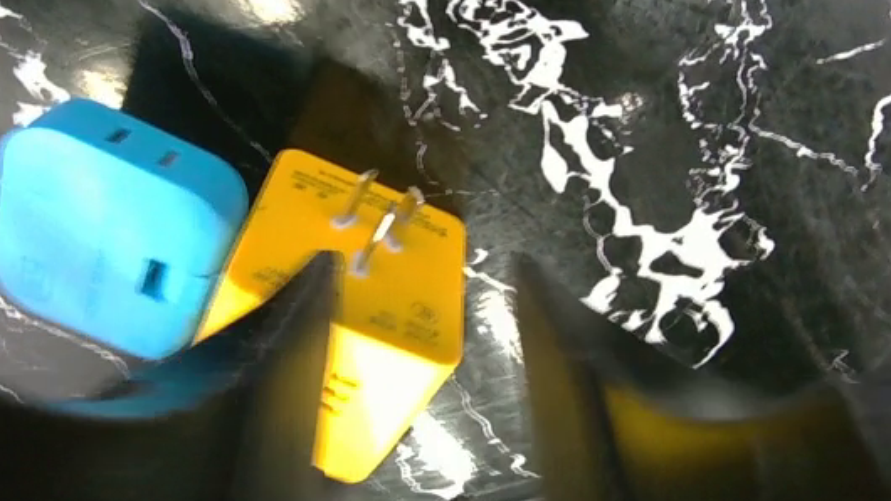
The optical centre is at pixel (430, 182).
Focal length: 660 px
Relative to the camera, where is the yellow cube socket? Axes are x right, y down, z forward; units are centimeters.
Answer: -0.8, 3.5, 15.9
